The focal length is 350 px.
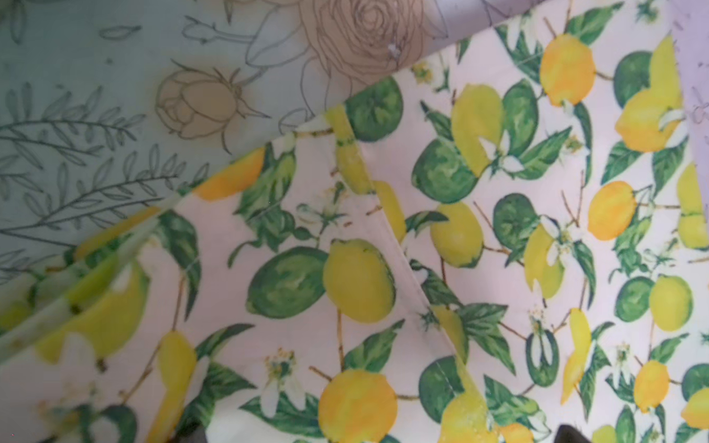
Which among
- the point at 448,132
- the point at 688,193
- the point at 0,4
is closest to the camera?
the point at 0,4

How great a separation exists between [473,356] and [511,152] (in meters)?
0.071

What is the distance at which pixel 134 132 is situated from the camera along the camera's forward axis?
0.094 m

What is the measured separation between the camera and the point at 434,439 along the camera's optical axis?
4.71 inches

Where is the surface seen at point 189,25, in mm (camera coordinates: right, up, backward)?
(-42, 47, -97)

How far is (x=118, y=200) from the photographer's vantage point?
0.093 m

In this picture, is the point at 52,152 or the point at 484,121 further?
the point at 484,121

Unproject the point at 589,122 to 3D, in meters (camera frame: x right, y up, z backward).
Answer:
(0.095, 0.037, -0.136)

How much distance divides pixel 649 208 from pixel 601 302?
0.048 meters

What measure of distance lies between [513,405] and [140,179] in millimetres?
143

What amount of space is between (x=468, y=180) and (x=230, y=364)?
9.2 cm

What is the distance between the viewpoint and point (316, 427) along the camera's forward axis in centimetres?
10.7

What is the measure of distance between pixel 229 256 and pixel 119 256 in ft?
0.081

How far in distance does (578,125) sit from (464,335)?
9.0 cm

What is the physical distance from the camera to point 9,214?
8.6 cm

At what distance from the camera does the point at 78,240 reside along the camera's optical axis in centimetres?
9.0

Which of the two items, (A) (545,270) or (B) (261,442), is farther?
(A) (545,270)

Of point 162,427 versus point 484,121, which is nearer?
point 162,427

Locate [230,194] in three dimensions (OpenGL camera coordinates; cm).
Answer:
(-3.3, 0.7, -9.9)

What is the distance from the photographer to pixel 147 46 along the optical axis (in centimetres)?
9.4

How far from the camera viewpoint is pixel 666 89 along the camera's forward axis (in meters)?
0.152

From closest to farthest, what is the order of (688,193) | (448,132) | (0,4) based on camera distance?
(0,4)
(448,132)
(688,193)

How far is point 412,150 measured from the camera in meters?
0.115
